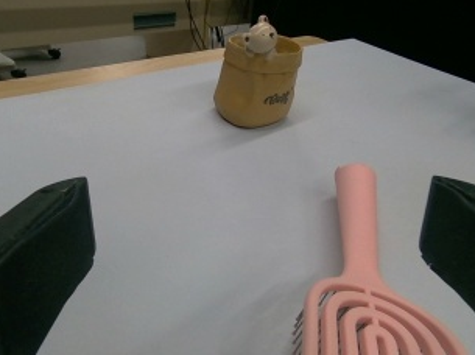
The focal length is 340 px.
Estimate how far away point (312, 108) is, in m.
0.41
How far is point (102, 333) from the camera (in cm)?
17.0
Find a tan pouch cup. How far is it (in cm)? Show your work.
Pixel: (254, 94)
Opposite edges: (221, 72), (294, 89)
Size in pixels = √((294 - 221)² + (89 - 72)²) = 75 px
Real size ≈ 7.6 cm
Distance from the camera = focal length × real size / size in pixels = 340 × 7.6 / 75 = 34.5 cm
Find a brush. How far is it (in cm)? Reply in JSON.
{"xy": [357, 319], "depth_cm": 15.8}
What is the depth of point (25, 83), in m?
0.43
